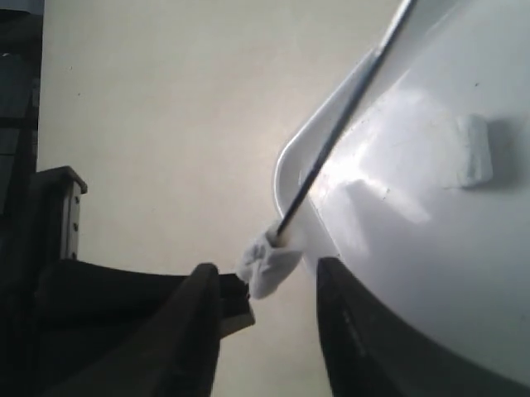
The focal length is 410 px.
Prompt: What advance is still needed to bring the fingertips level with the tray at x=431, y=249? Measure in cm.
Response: approximately 5.6 centimeters

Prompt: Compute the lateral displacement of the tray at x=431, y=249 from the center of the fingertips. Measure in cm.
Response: right: 7.2 centimeters

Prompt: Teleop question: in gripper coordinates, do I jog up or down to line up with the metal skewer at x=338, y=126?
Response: up

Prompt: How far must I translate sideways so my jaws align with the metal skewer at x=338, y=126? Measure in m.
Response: right: 0.040 meters

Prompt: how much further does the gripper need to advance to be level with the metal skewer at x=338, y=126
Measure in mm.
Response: approximately 114 millimeters

